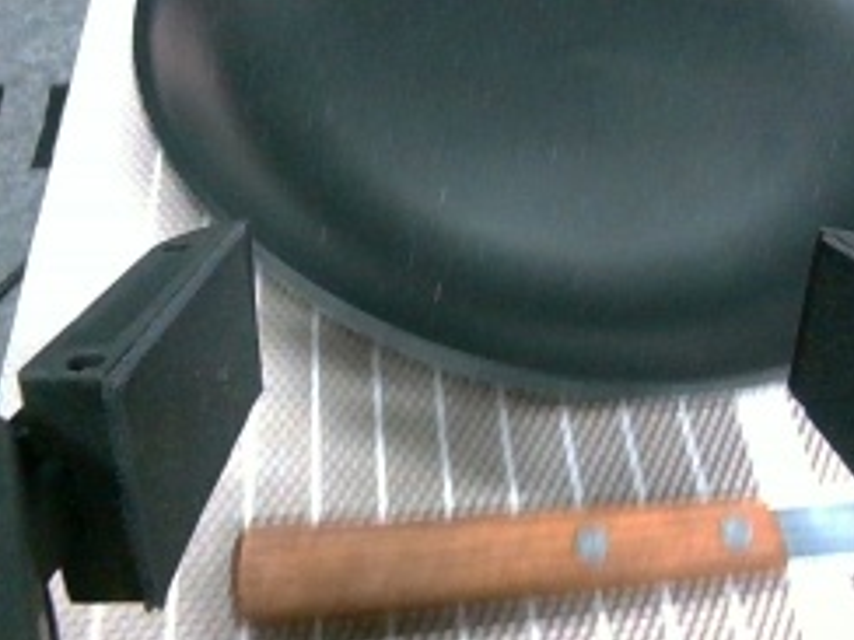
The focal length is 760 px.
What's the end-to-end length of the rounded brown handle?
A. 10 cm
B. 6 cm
A. 10 cm
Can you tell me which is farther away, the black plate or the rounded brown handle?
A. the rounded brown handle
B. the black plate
B. the black plate
